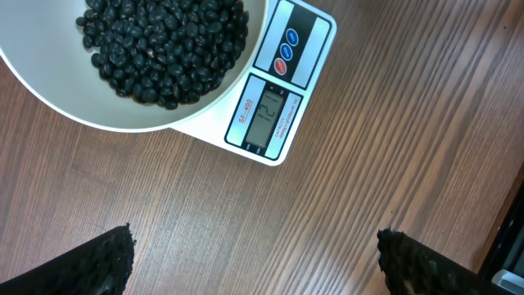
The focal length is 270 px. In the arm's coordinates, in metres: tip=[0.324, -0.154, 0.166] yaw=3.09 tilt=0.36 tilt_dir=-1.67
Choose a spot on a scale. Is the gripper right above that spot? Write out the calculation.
Scale: pixel (250, 124)
Spot straight below the gripper: (258, 165)
Error right in the image ~ -0.008 m
Error up in the image ~ 0.043 m
Image right, in the arm's axes = (cos(yaw), sin(yaw)) = (cos(3.09), sin(3.09)) = (-0.999, 0.052)
Image up, in the arm's axes = (-sin(yaw), cos(yaw)) = (-0.052, -0.999)
Move = error right * image right + error up * image up = -0.008 * (-0.999, 0.052) + 0.043 * (-0.052, -0.999) = (0.006, -0.043) m
Goal = tip + move = (0.324, -0.154) + (0.006, -0.043) = (0.330, -0.197) m
Length of the move = sqrt(0.006**2 + (-0.043)**2) = 0.043 m
Lined up (within 0.02 m)? 0.043 >= 0.02, so no
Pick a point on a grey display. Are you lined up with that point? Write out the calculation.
Grey display: pixel (270, 106)
Spot straight below the gripper: (258, 165)
Error right in the image ~ 0.011 m
Error up in the image ~ 0.059 m
Image right, in the arm's axes = (cos(yaw), sin(yaw)) = (cos(3.09), sin(3.09)) = (-0.999, 0.052)
Image up, in the arm's axes = (-sin(yaw), cos(yaw)) = (-0.052, -0.999)
Move = error right * image right + error up * image up = 0.011 * (-0.999, 0.052) + 0.059 * (-0.052, -0.999) = (-0.014, -0.058) m
Goal = tip + move = (0.324, -0.154) + (-0.014, -0.058) = (0.310, -0.212) m
Length of the move = sqrt((-0.014)**2 + (-0.058)**2) = 0.060 m
Lined up (within 0.02 m)? 0.060 >= 0.02, so no
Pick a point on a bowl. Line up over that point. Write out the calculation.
Bowl: pixel (44, 53)
Spot straight below the gripper: (258, 165)
Error right in the image ~ -0.148 m
Error up in the image ~ 0.088 m
Image right, in the arm's axes = (cos(yaw), sin(yaw)) = (cos(3.09), sin(3.09)) = (-0.999, 0.052)
Image up, in the arm's axes = (-sin(yaw), cos(yaw)) = (-0.052, -0.999)
Move = error right * image right + error up * image up = -0.148 * (-0.999, 0.052) + 0.088 * (-0.052, -0.999) = (0.143, -0.096) m
Goal = tip + move = (0.324, -0.154) + (0.143, -0.096) = (0.467, -0.250) m
Length of the move = sqrt(0.143**2 + (-0.096)**2) = 0.172 m
Lined up to begin with (within 0.02 m)? 0.172 >= 0.02, so no
